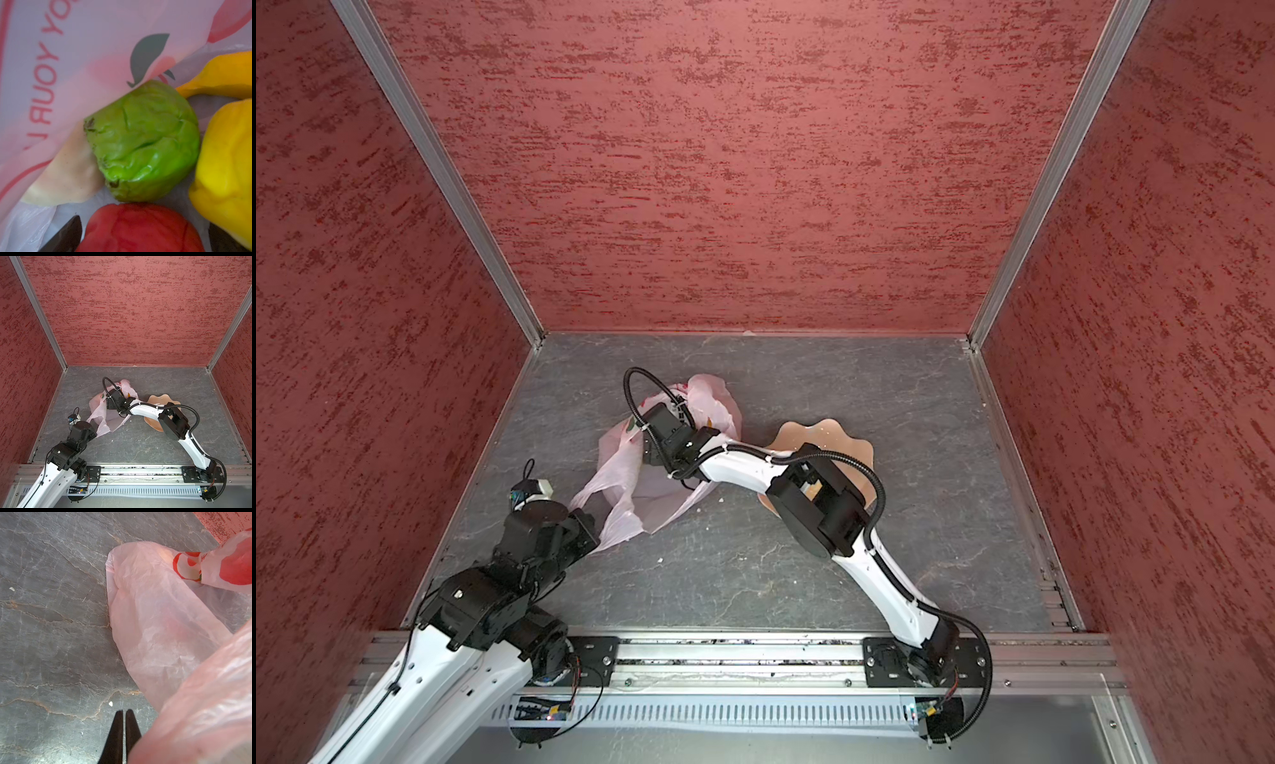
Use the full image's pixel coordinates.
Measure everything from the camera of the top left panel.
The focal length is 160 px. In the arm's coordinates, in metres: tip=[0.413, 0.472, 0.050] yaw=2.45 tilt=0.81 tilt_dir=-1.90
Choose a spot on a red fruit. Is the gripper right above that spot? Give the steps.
Red fruit: at (140, 241)
Where the gripper would land: (141, 225)
Error right in the image ≈ 0.007 m
Error up in the image ≈ -0.002 m
Image right, in the arm's axes = (cos(yaw), sin(yaw)) = (cos(2.45), sin(2.45)) = (-0.770, 0.638)
Image up, in the arm's axes = (-sin(yaw), cos(yaw)) = (-0.638, -0.770)
Move = error right × image right + error up × image up = 0.007 × (-0.770, 0.638) + (-0.002) × (-0.638, -0.770) = (-0.004, 0.006) m
Target = tip + move = (0.413, 0.472) + (-0.004, 0.006) = (0.409, 0.478) m
Length of the move = √((-0.004)² + 0.006²) = 0.007 m
Lined up (within 0.02 m)? 0.007 < 0.02, so yes
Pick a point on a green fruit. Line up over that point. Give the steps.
Green fruit: at (145, 140)
Where the gripper would land: (141, 225)
Error right in the image ≈ 0.011 m
Error up in the image ≈ 0.044 m
Image right, in the arm's axes = (cos(yaw), sin(yaw)) = (cos(2.45), sin(2.45)) = (-0.770, 0.638)
Image up, in the arm's axes = (-sin(yaw), cos(yaw)) = (-0.638, -0.770)
Move = error right × image right + error up × image up = 0.011 × (-0.770, 0.638) + 0.044 × (-0.638, -0.770) = (-0.037, -0.027) m
Target = tip + move = (0.413, 0.472) + (-0.037, -0.027) = (0.376, 0.445) m
Length of the move = √((-0.037)² + (-0.027)²) = 0.046 m
Lined up already (within 0.02 m)? 0.046 ≥ 0.02, so no
